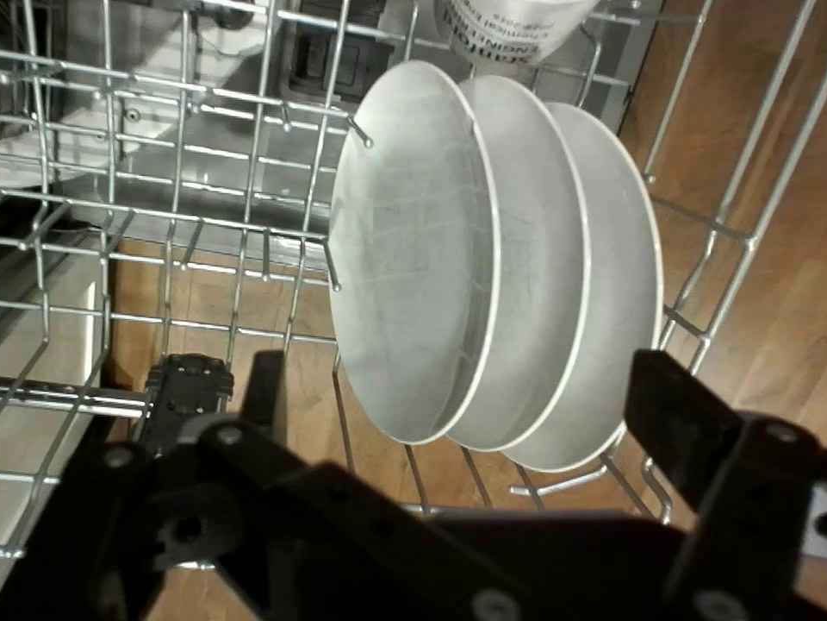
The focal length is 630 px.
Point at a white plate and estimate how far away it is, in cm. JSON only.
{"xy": [577, 432], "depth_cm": 30.8}
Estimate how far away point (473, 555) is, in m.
0.076
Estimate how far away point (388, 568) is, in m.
0.075
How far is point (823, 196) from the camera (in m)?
1.133
